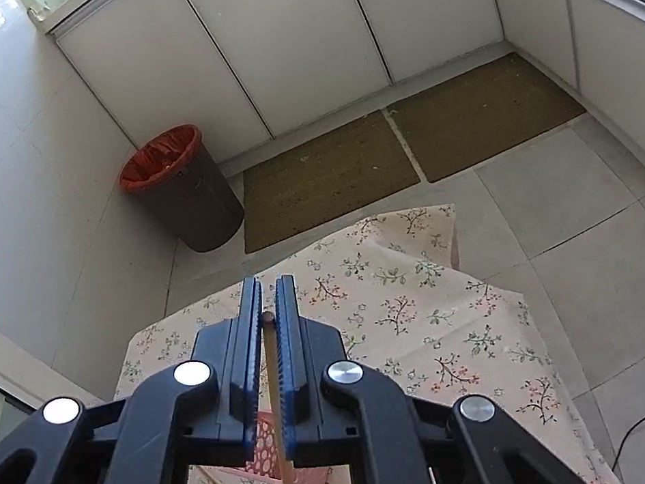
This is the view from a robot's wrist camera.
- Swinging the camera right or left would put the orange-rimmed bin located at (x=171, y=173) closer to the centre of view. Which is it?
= left
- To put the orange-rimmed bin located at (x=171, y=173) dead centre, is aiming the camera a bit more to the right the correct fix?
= no
